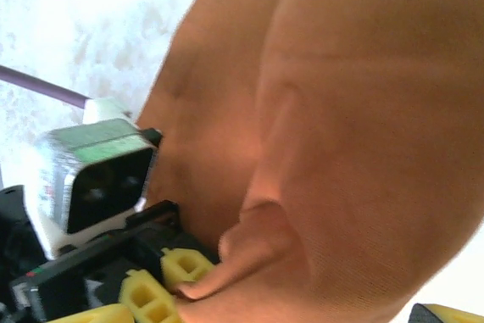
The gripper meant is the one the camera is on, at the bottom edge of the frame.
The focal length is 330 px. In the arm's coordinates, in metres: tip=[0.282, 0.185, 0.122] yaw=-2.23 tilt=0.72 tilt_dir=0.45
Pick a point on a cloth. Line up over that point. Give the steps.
Cloth: pixel (364, 158)
Where the gripper would land: (285, 312)
Gap right in the picture ~ 0.014 m
Gap up in the picture ~ 0.045 m
Picture right, in the arm's axes = (cos(yaw), sin(yaw)) = (cos(-2.23), sin(-2.23)) = (-0.612, -0.790)
Picture up, in the arm's axes = (-sin(yaw), cos(yaw)) = (0.790, -0.612)
Move = gap right * picture right + gap up * picture up = 0.014 * (-0.612, -0.790) + 0.045 * (0.790, -0.612) = (0.027, -0.039) m
New position = tip + move = (0.282, 0.185) + (0.027, -0.039) = (0.309, 0.146) m
Distance to move = sqrt(0.027**2 + (-0.039)**2) = 0.047 m
Lined up already (within 0.02 m)? 0.047 >= 0.02, so no
